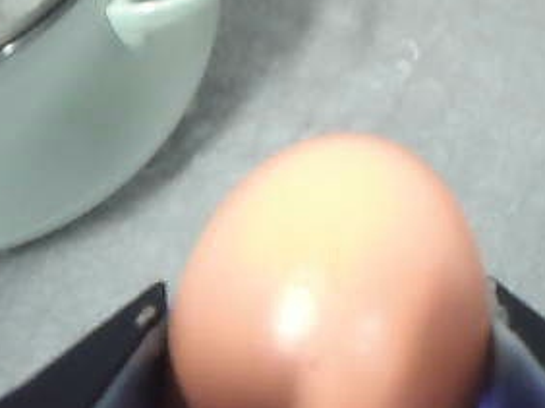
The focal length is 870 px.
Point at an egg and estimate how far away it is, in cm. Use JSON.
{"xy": [329, 331], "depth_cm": 9.4}
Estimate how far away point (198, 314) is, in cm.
10.4
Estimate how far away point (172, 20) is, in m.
0.317
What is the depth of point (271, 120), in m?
0.426
